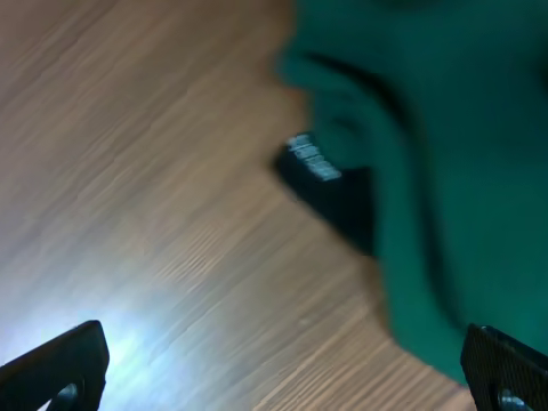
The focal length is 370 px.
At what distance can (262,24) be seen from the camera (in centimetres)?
34.1

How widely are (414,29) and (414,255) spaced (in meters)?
0.170

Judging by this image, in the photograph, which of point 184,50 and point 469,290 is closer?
point 469,290

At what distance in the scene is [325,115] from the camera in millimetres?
311

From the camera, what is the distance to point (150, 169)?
1.183 feet

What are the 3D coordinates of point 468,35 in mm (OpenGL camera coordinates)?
(136, 118, -249)

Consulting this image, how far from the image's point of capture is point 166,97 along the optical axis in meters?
0.359

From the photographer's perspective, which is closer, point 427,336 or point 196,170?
point 427,336

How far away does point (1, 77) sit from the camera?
1.284ft

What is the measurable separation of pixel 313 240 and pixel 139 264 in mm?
168

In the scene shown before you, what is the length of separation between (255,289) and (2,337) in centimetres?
26.8

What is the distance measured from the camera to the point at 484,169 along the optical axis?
0.862 feet

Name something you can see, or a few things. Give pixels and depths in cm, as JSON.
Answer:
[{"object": "clothes", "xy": [502, 171], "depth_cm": 26.1}, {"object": "black garment", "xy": [331, 194], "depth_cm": 31.7}]

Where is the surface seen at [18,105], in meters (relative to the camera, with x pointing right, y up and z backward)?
(-0.259, 0.102, -0.387)

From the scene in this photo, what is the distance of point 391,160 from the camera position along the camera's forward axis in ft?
0.915

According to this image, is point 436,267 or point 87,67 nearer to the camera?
point 436,267

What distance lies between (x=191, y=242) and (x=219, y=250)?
0.094 feet

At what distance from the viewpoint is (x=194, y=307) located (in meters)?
0.351
